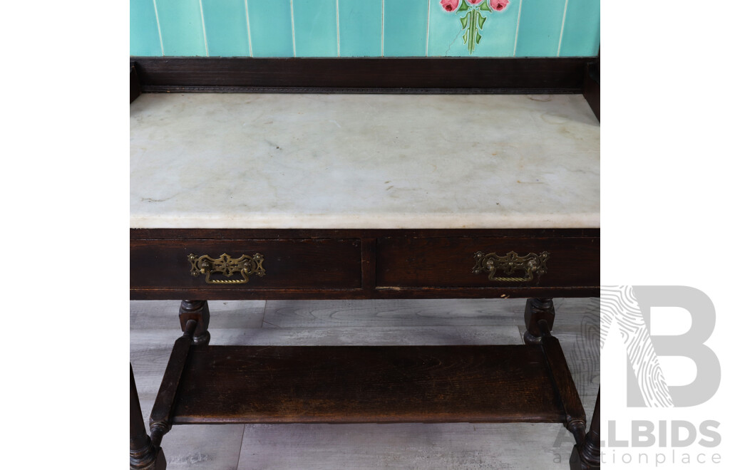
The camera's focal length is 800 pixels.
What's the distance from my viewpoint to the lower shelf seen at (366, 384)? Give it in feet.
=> Around 6.2 feet
